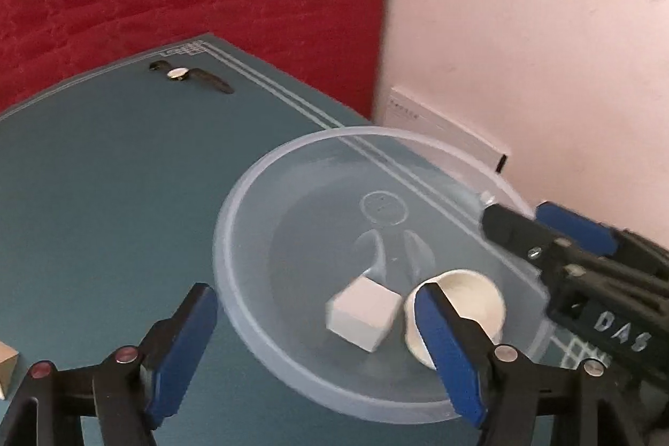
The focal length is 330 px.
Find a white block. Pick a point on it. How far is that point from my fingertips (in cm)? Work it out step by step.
Where the fingertips would meet: at (318, 285), depth: about 13.1 cm
White block: at (362, 312), depth: about 15.6 cm
Ahead = object depth - fingertip depth = 15.6 - 13.1 = 2.5 cm
Right of the fingertips: about 2.2 cm
Down from the fingertips: about 2.1 cm
Distance = sqrt(ahead^2 + right^2 + down^2) = sqrt(2.5^2 + 2.2^2 + 2.1^2) = 3.9 cm
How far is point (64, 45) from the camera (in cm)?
39.4
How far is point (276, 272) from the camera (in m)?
0.204
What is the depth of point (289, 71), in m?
0.735
